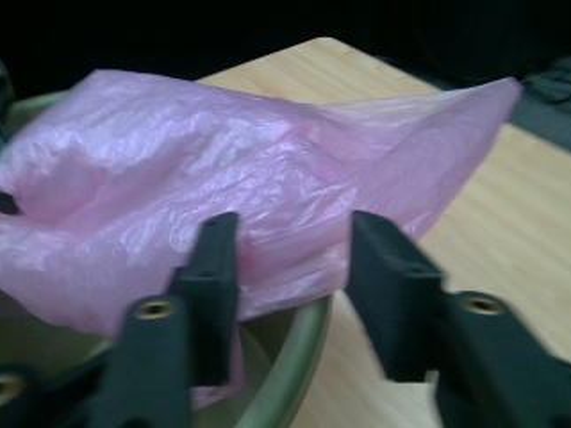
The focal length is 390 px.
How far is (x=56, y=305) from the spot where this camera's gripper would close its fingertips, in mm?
106

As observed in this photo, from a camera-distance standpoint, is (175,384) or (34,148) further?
(34,148)

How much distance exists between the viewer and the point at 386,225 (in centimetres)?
9.2

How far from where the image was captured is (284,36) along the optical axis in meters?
1.549

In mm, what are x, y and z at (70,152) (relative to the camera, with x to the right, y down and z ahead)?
(-95, -27, 165)

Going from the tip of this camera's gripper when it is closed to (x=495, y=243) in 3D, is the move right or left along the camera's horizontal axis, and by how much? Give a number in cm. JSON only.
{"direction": "right", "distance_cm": 19.3}

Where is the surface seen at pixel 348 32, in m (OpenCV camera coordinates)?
(0.264, -0.763, 1.648)

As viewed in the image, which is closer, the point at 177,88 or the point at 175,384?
the point at 175,384

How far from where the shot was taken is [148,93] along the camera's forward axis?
18.7cm

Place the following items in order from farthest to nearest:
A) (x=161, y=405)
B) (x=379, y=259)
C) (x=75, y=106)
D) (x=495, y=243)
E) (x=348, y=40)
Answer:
(x=348, y=40) → (x=495, y=243) → (x=75, y=106) → (x=379, y=259) → (x=161, y=405)

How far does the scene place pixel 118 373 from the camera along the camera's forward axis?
52mm

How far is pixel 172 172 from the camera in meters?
0.169

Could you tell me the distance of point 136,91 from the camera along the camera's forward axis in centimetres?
18.9

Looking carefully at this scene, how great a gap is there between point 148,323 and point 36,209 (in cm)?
14.1

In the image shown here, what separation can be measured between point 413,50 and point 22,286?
1769 millimetres

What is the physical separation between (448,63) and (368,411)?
166.6 cm

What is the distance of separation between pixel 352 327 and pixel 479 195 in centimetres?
21.0

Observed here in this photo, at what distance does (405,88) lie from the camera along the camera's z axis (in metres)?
0.571

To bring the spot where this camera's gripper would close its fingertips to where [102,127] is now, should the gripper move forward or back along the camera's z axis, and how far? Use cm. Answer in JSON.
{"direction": "forward", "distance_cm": 6.0}

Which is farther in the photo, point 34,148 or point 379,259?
point 34,148

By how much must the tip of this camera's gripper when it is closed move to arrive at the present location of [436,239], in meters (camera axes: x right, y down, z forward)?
(0.141, 0.018, 0.265)

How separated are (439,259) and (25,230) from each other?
1.068ft

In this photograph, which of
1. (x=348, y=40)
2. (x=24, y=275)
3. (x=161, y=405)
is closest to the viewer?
(x=161, y=405)

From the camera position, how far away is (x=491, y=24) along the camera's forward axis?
1.470 metres

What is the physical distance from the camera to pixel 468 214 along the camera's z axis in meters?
0.399

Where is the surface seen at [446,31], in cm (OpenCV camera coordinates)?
(62.6, -71.2, 154.2)
